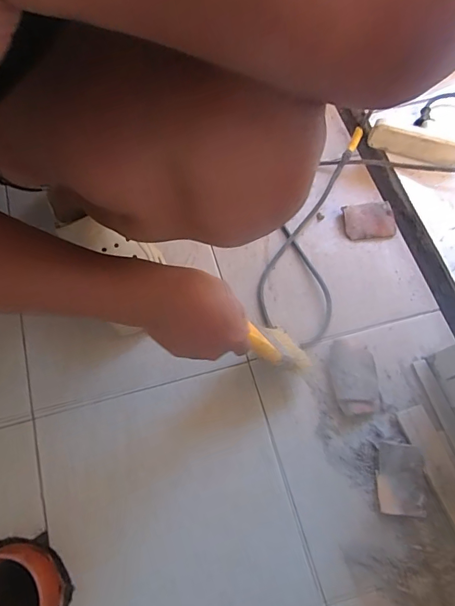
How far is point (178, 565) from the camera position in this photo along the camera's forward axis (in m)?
0.460

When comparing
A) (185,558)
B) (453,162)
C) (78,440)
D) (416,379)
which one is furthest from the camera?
(453,162)

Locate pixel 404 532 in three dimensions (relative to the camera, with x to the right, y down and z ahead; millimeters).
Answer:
(206, 270, 485)

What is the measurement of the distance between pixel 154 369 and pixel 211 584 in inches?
10.30

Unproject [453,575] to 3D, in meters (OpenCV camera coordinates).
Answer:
(0.251, 0.305, 0.464)

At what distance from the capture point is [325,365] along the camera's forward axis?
565 mm

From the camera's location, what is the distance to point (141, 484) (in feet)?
1.625

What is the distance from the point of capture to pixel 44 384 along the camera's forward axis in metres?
0.536

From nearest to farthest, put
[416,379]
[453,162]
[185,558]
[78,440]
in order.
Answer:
[185,558] → [78,440] → [416,379] → [453,162]

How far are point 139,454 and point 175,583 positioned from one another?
14.8 cm

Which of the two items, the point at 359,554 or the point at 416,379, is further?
the point at 416,379

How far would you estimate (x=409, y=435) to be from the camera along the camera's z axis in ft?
1.718

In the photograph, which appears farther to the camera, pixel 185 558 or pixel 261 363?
pixel 261 363

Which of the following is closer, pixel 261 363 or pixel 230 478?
pixel 230 478

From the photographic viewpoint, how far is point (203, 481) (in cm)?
50.2

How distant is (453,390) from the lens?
0.535m

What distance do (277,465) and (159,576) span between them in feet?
0.613

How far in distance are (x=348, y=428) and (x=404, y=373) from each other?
4.50 inches

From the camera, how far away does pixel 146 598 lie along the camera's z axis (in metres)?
0.443

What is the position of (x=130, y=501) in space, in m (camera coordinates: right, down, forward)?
(-0.119, 0.243, 0.487)

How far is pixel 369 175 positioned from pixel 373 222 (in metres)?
0.095

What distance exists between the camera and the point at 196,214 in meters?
0.258

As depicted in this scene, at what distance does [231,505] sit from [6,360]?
0.357 meters
